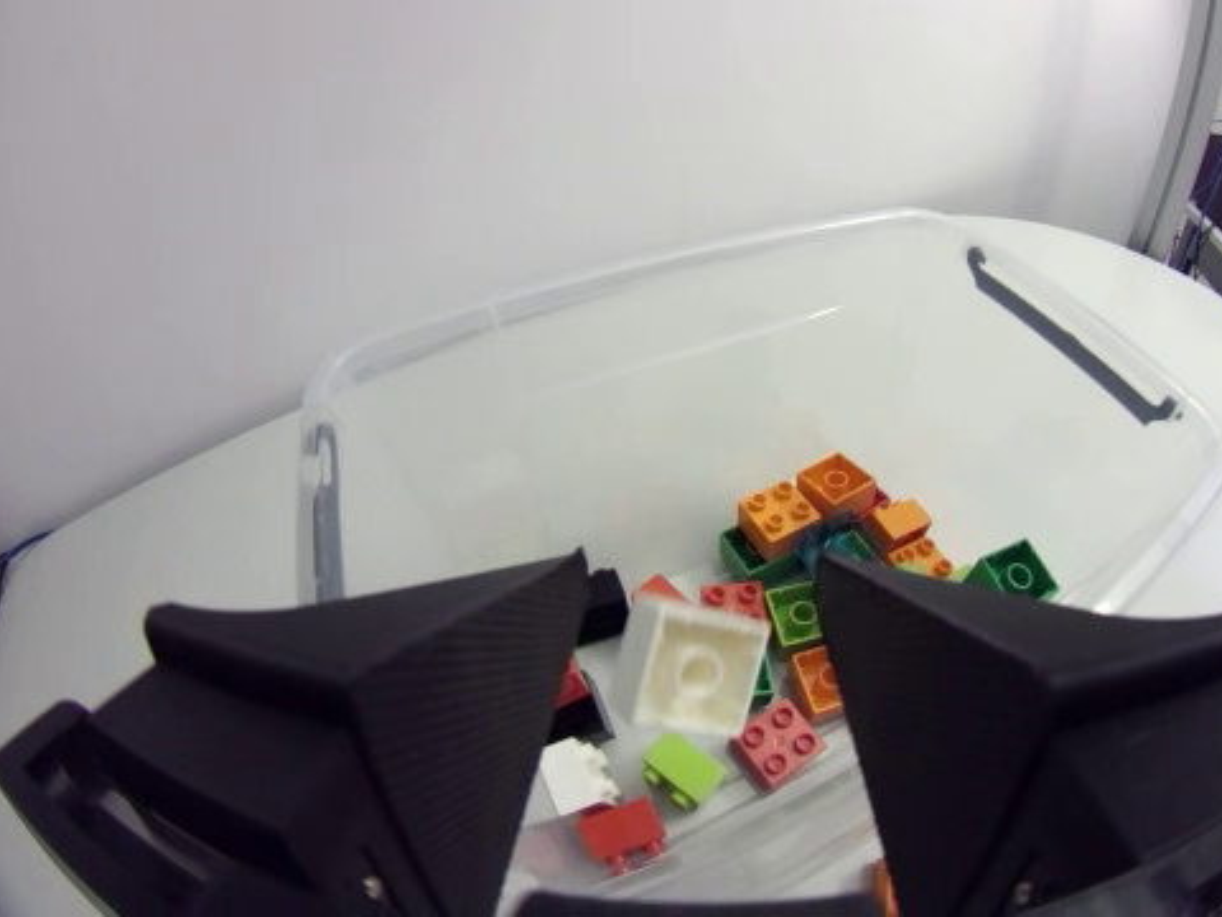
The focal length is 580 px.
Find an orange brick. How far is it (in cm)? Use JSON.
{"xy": [777, 510], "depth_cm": 28.8}
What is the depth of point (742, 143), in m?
0.508
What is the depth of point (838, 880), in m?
0.190
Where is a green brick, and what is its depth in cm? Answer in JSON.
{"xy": [686, 773], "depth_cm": 20.3}
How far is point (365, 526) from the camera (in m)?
0.156
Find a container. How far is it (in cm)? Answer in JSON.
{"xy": [566, 419], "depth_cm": 22.5}
